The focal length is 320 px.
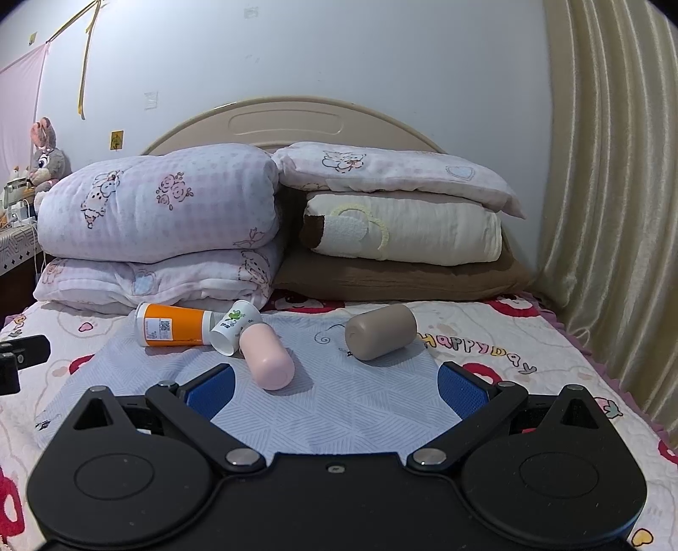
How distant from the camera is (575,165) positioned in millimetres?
875

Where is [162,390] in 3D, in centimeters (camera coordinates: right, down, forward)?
(-5.4, 3.0, 8.4)

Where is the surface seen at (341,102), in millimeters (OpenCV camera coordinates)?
(13, -678, 970)

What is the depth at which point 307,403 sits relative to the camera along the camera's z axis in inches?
16.60

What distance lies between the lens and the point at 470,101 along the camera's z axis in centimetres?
99.6

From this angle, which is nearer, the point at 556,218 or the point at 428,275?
the point at 428,275

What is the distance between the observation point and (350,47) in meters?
0.92

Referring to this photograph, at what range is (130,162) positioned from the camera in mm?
620

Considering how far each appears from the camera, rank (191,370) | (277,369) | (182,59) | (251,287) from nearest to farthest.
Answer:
1. (277,369)
2. (191,370)
3. (251,287)
4. (182,59)

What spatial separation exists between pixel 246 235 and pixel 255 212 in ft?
0.18

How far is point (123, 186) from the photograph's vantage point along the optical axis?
54.3 centimetres

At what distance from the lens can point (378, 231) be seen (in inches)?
27.38

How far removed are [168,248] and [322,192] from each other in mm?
373

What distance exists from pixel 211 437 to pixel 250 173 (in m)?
0.59

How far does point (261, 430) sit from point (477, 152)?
1.22 metres

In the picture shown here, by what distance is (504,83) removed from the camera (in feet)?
3.12

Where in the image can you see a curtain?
(610,170)

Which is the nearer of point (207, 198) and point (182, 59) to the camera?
point (207, 198)
